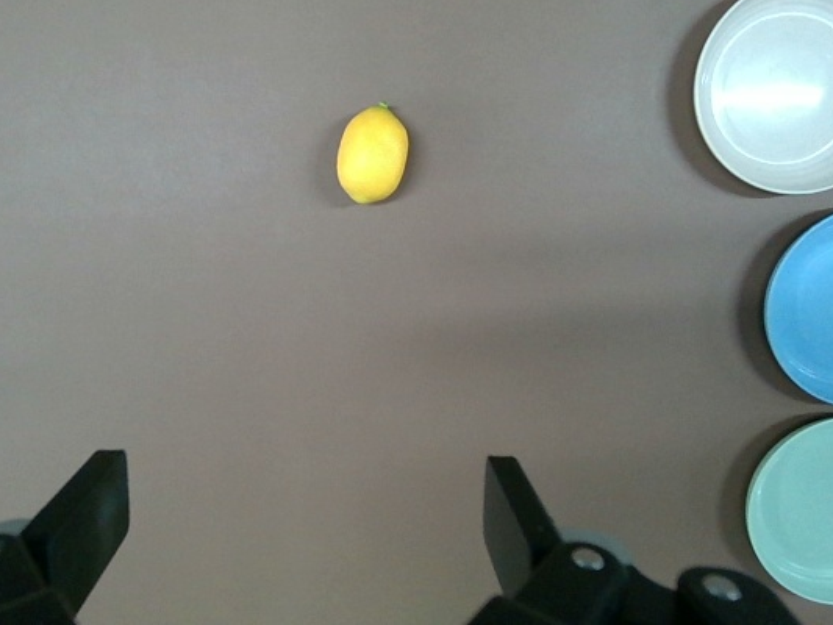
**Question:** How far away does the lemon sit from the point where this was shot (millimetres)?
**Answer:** 519

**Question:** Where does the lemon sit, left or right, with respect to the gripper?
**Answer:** right

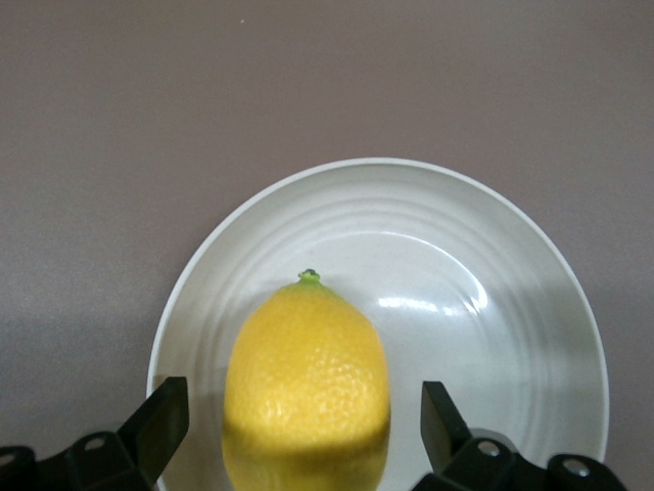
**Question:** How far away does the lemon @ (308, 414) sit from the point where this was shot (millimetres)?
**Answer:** 120

